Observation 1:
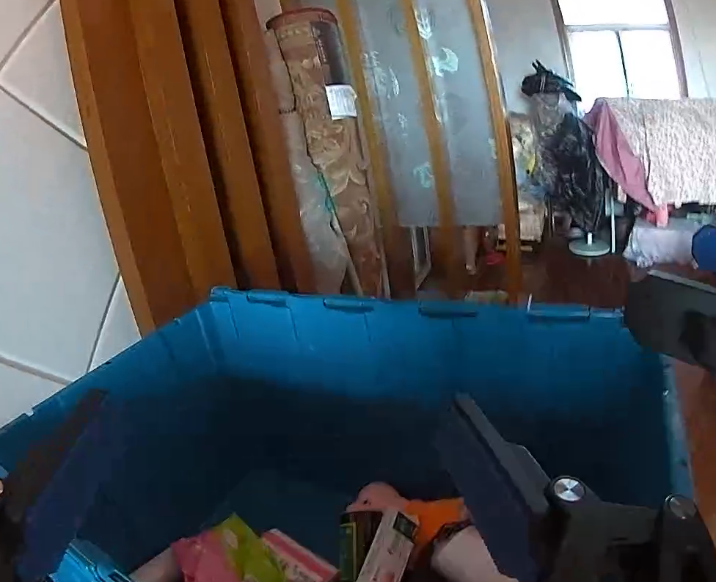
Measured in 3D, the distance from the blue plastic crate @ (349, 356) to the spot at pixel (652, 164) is 3.16 metres.
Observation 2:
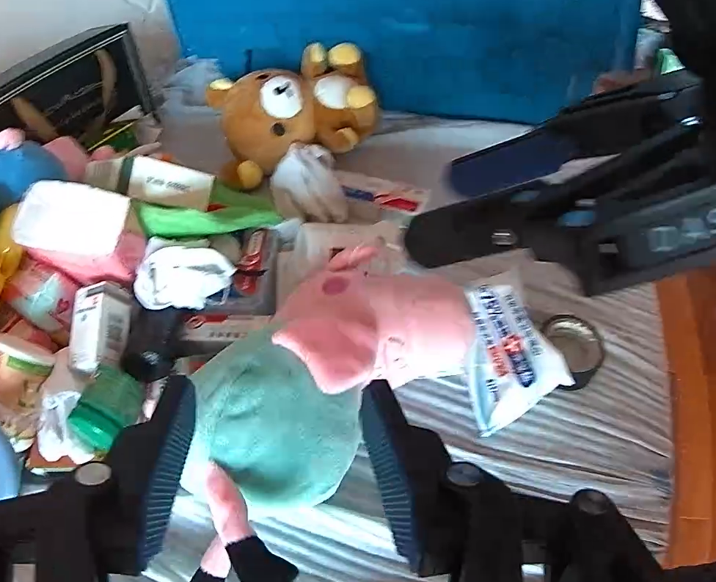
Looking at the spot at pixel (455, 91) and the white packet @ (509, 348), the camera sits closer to the white packet @ (509, 348).
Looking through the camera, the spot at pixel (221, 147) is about 0.51 metres away.
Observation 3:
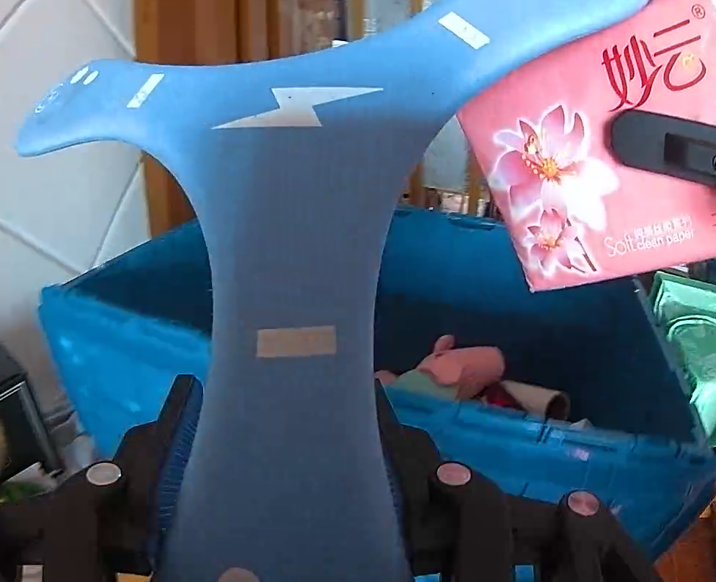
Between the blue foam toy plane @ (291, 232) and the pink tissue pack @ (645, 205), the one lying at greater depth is the pink tissue pack.
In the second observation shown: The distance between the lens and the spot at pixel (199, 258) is 0.29 metres.
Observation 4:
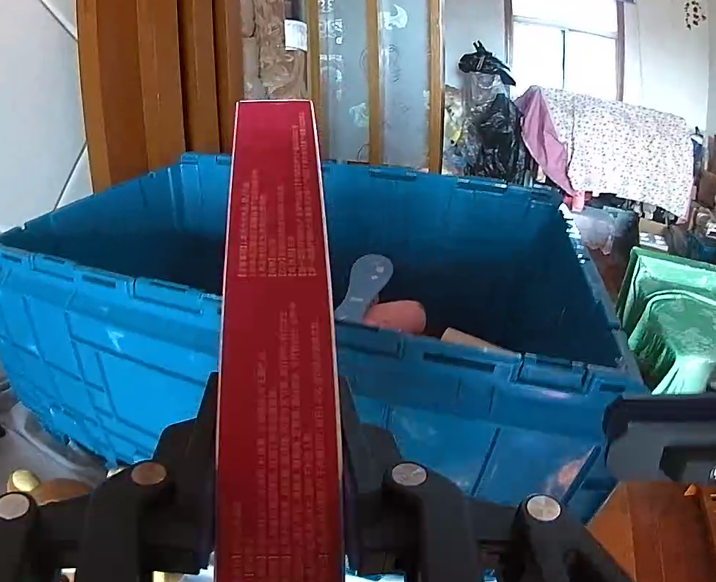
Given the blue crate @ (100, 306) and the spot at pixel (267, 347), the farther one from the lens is the blue crate @ (100, 306).
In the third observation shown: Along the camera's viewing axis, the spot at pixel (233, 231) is 0.09 metres out.
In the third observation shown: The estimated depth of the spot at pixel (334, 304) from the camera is 0.09 metres.
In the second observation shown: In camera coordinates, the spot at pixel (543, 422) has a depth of 0.26 metres.
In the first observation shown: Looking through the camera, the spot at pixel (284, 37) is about 1.08 metres away.
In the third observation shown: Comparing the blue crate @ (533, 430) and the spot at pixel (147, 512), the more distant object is the blue crate @ (533, 430).
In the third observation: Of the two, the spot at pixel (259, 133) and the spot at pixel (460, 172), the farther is the spot at pixel (460, 172).
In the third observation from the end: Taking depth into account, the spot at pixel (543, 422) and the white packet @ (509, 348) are 0.05 metres apart.
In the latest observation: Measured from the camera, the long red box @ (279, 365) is 0.09 metres away.
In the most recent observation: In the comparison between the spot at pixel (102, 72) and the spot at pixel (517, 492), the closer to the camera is the spot at pixel (517, 492).
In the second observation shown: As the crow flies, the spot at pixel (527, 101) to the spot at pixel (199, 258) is 0.39 metres.
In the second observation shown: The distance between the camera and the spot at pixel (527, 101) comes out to 0.45 metres.
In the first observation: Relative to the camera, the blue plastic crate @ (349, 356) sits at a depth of 0.53 metres.
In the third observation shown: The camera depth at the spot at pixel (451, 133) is 1.50 metres.
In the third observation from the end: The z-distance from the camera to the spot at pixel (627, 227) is 0.08 metres.
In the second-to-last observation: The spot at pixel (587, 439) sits 0.23 metres from the camera.
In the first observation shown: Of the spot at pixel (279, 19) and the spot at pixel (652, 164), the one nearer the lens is the spot at pixel (279, 19).
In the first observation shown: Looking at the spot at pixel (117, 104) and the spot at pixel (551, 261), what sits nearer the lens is the spot at pixel (117, 104).
